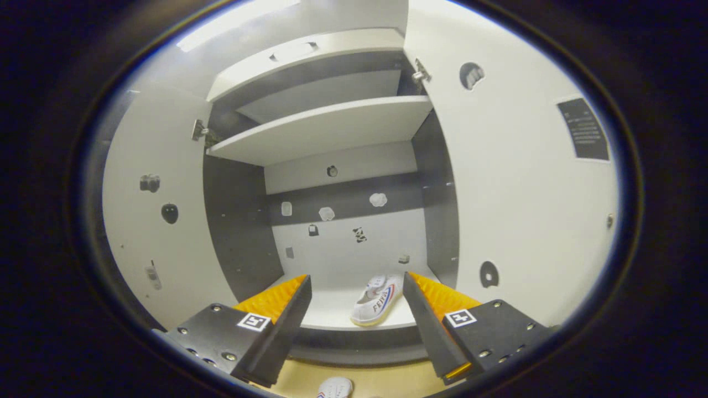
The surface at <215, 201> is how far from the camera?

~32.7 centimetres

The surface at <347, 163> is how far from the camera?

~53.8 centimetres

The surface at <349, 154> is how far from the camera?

~53.5 centimetres

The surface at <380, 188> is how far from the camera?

~53.0 centimetres

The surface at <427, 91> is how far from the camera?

~22.5 centimetres

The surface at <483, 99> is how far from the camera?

~10.9 centimetres

